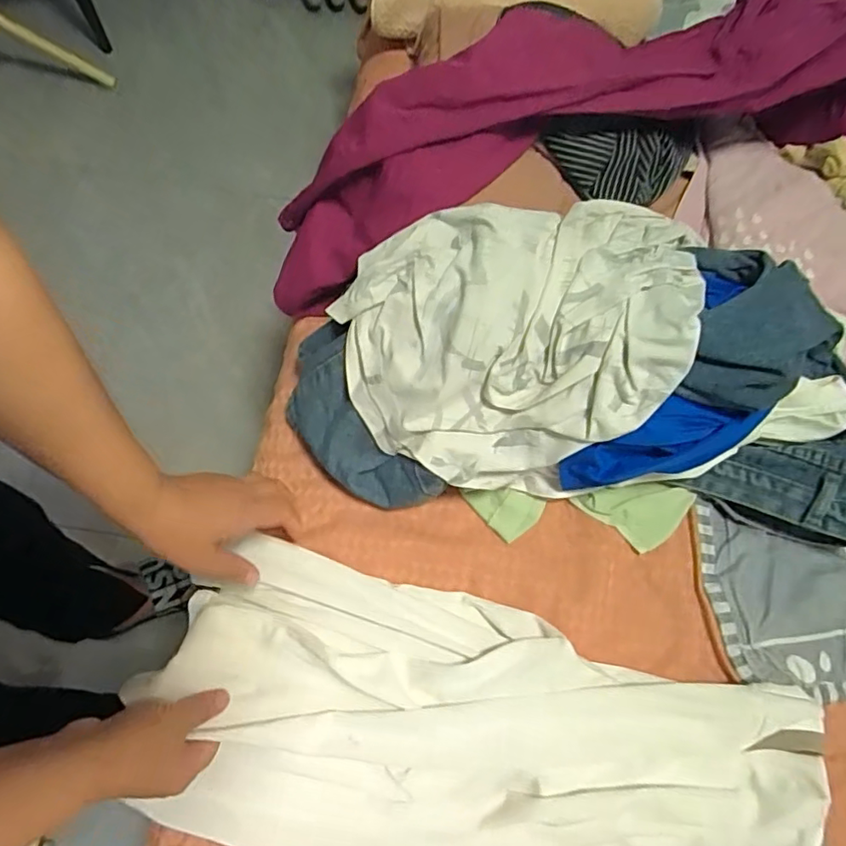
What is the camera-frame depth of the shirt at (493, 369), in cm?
49.8
